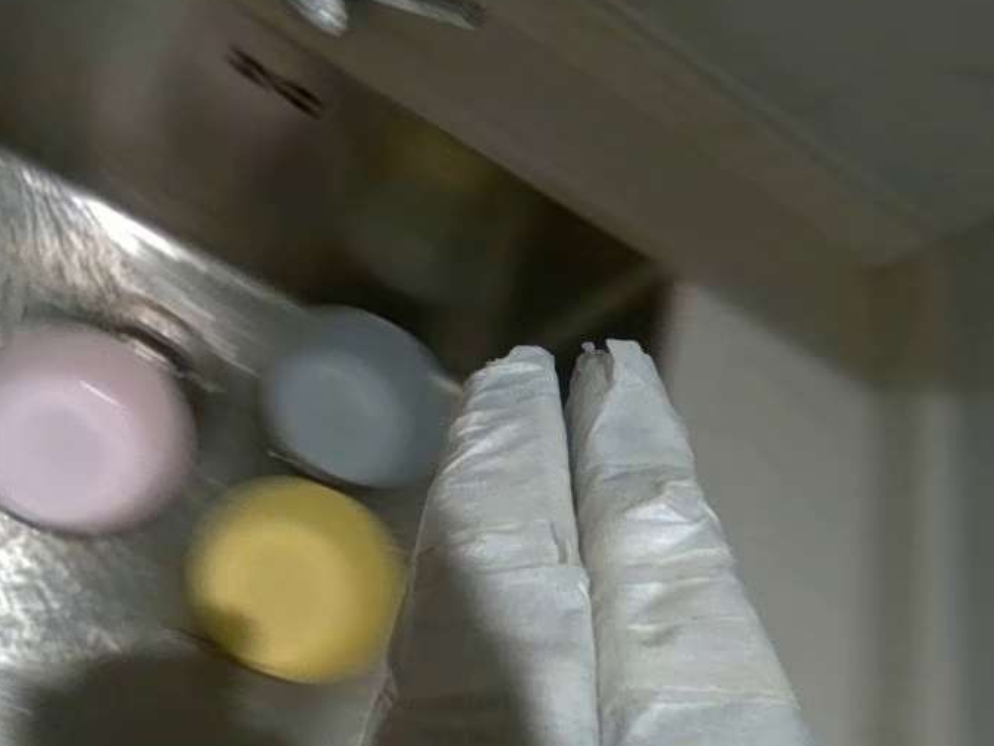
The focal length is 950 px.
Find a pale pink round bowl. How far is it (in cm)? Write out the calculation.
Location: (81, 422)
Edges: (34, 523), (126, 339)
Size in the image = √((126 - 34)² + (523 - 339)²) = 206 px
Actual size ≈ 12.6 cm
Depth = focal length × actual size / size in the image = 950 × 12.6 / 206 = 58.1 cm
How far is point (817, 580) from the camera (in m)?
0.544
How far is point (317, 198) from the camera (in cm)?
58.8
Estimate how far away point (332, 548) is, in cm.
62.0
